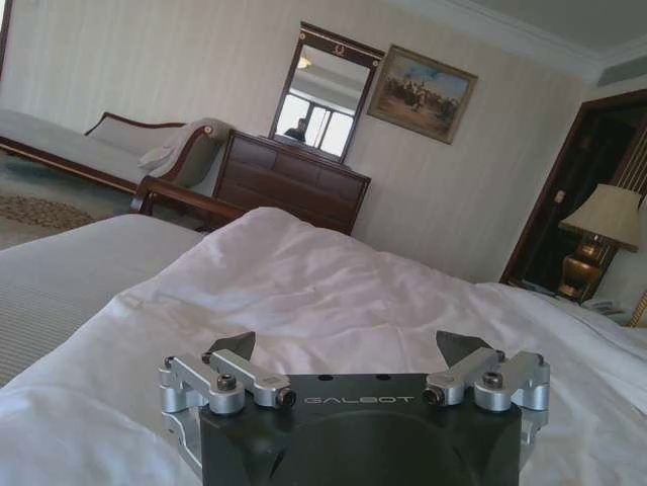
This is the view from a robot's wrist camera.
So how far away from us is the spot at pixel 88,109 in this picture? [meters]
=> Somewhere near 3.457m.
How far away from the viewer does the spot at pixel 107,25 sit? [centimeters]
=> The camera is 331.7cm from the spot at pixel 107,25.
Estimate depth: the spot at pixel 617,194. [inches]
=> Estimated at 90.6in.
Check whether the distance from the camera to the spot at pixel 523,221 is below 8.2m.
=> yes
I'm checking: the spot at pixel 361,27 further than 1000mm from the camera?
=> yes
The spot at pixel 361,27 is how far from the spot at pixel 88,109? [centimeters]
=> Close to 246.9cm.
